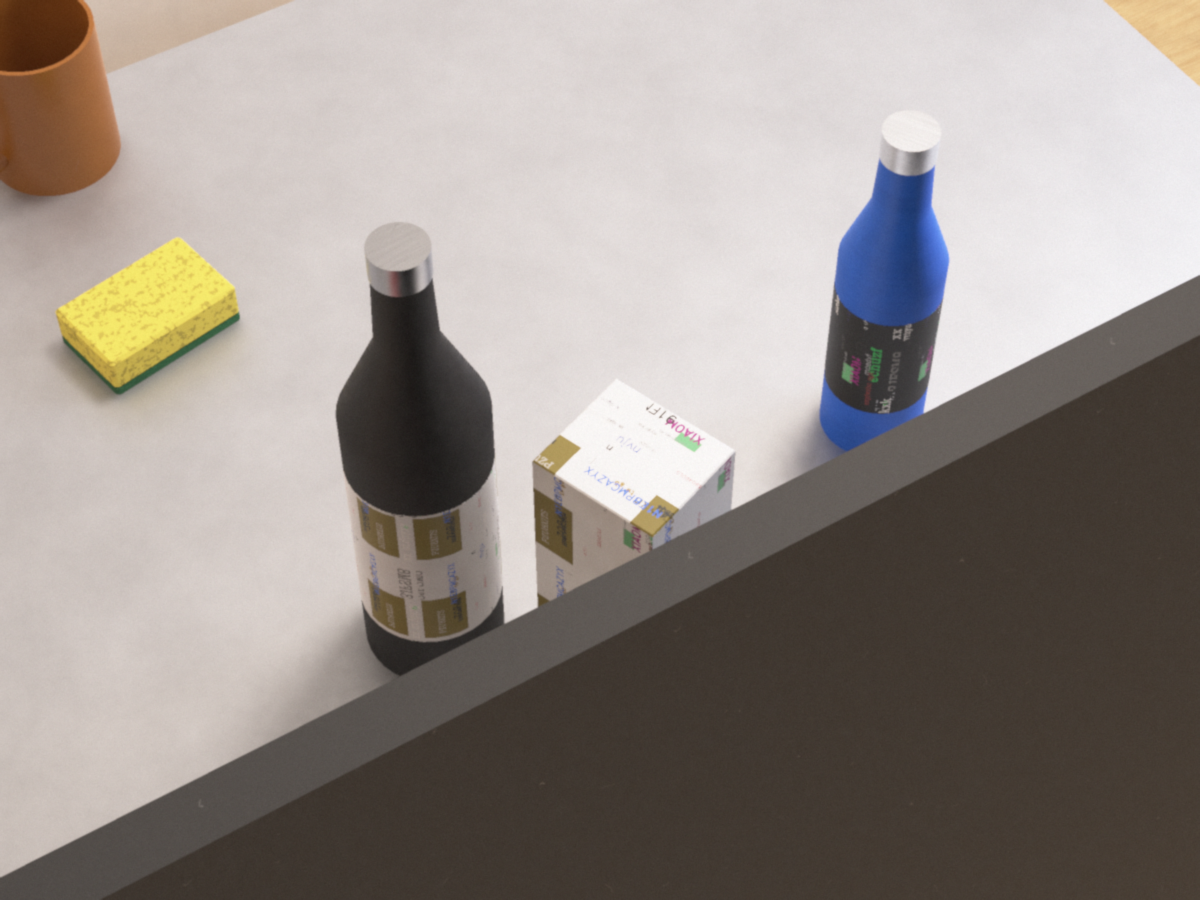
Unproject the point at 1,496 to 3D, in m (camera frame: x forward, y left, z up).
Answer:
(1.339, 0.341, -0.026)

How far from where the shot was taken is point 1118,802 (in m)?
1.02

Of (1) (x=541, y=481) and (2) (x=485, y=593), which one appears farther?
(2) (x=485, y=593)

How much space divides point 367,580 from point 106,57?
0.75m

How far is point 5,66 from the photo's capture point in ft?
4.89

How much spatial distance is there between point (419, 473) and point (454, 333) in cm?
30.9

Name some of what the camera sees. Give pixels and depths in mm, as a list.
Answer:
- bottle (418, 468): 1114 mm

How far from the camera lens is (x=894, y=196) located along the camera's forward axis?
3.972ft

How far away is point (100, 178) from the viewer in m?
1.50

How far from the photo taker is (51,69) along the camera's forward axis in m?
1.41

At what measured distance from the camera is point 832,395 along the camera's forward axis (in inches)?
52.58

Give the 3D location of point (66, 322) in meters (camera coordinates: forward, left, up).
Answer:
(1.383, 0.314, 0.075)

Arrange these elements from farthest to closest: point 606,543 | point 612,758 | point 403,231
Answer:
point 606,543 > point 403,231 > point 612,758

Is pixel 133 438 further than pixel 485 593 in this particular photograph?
Yes

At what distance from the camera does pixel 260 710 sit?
125.0 centimetres

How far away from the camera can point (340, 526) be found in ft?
4.35

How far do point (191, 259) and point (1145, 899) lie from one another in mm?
667

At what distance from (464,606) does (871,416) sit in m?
0.27
